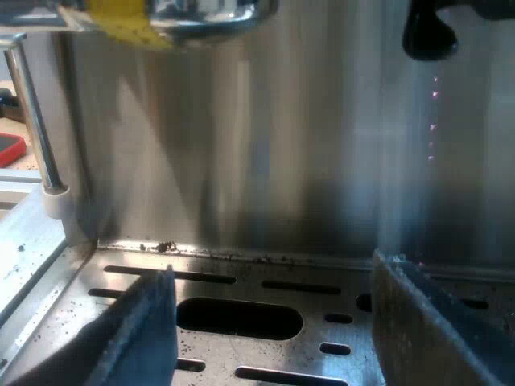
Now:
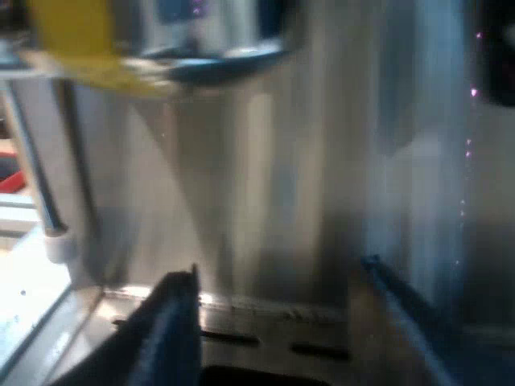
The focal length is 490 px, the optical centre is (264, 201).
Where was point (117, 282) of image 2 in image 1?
[108, 236]
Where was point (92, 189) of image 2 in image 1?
[87, 152]
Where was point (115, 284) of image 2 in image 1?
[107, 237]
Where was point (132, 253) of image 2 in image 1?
[122, 211]
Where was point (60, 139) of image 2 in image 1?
[60, 106]
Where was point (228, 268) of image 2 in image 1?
[207, 223]
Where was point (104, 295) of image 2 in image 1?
[96, 249]
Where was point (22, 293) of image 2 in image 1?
[21, 248]
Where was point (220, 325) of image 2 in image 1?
[201, 272]
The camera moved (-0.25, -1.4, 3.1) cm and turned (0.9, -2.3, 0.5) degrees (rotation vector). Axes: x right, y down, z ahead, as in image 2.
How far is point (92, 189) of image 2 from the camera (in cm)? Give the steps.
In image 1: (87, 152)
Lens distortion: small
Corrected for the turn = (87, 152) rotated by (-0.9, 2.3, -0.5) degrees = (109, 162)
Disparity in y = 162 - 189 = -27 px
Pixels from centre = 162 - 201 = -39 px
Depth = (focal length * move down - pixels from centre * move ahead) / disparity = (490 * (-1.4) - (-39) * 3.1) / (-27) = (-686 - (-120.9)) / (-27) = -565.1 / (-27) = 20.9 cm
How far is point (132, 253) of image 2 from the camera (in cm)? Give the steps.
In image 1: (122, 211)
Lens distortion: small
Corrected for the turn = (122, 211) rotated by (-0.9, 2.3, -0.5) degrees = (143, 220)
Disparity in y = 220 - 253 = -33 px
Pixels from centre = 220 - 201 = 19 px
Depth = (focal length * move down - pixels from centre * move ahead) / disparity = (490 * (-1.4) - 19 * 3.1) / (-33) = (-686 - 58.9) / (-33) = -744.9 / (-33) = 22.6 cm
